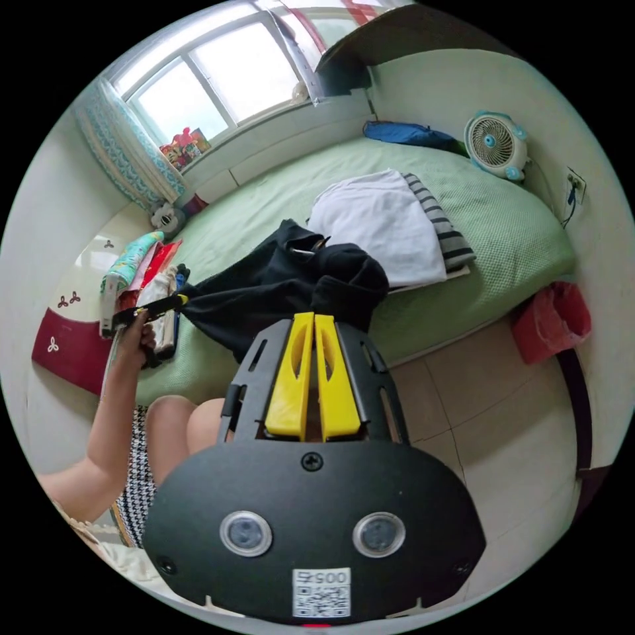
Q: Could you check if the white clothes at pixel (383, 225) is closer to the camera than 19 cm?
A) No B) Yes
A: A
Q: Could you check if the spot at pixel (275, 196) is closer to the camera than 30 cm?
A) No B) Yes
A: A
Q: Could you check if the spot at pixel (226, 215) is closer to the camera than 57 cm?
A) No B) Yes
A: A
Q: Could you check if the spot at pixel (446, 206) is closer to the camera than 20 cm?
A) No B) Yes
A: A
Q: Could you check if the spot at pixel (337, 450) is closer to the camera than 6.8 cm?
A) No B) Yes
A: B
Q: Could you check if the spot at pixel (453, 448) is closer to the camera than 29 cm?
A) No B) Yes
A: A
